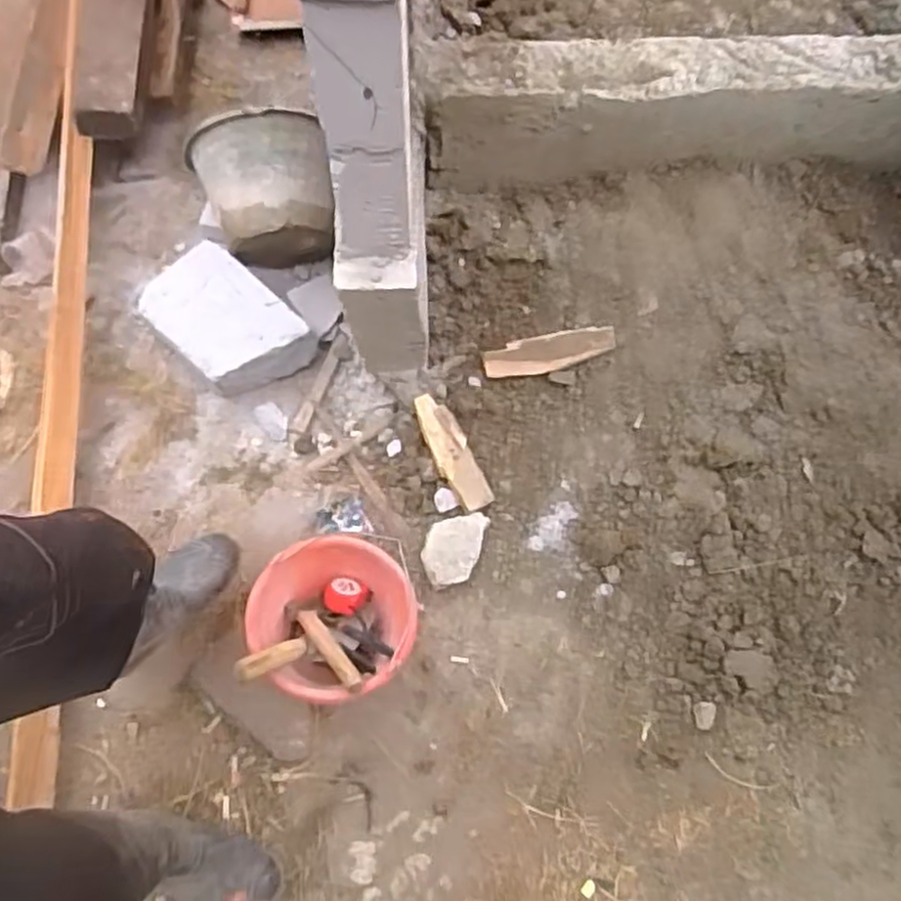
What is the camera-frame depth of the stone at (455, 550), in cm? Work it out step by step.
Edges: (455, 517), (455, 585)
True size across the view ≈ 11.7 cm
Apparent size = 585 − 517 = 68 px
Focal length ≈ 730 px
Depth = focal length × true size / apparent size = 730 × 11.7 / 68 = 125.6 cm
